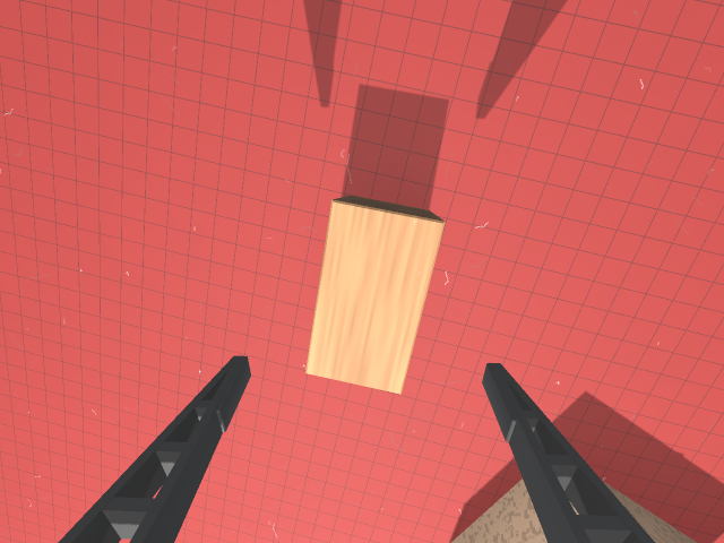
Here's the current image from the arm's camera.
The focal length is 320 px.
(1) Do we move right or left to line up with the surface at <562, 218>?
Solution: Right.
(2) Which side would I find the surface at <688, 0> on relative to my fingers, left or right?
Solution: Right.
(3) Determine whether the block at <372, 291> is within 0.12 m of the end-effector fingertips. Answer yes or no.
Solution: Yes.
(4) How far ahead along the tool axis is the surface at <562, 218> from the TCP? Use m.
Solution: 0.117 m.
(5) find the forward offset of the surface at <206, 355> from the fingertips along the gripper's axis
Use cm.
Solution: 11.0 cm.
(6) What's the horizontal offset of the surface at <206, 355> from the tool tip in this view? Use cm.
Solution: 13.2 cm to the left.
